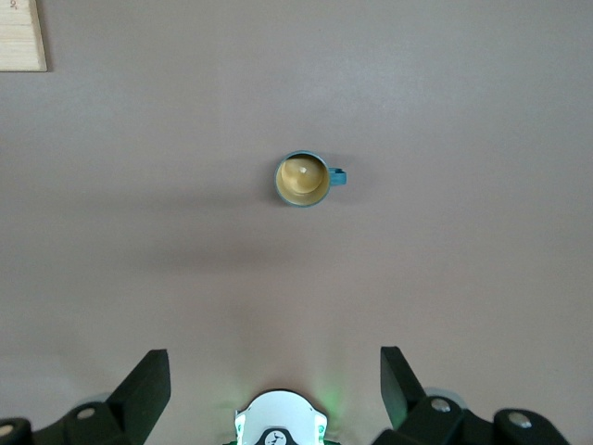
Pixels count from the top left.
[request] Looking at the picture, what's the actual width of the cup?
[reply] 9.1 cm
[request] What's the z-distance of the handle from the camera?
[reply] 57.7 cm
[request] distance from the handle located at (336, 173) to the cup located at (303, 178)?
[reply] 6.1 cm
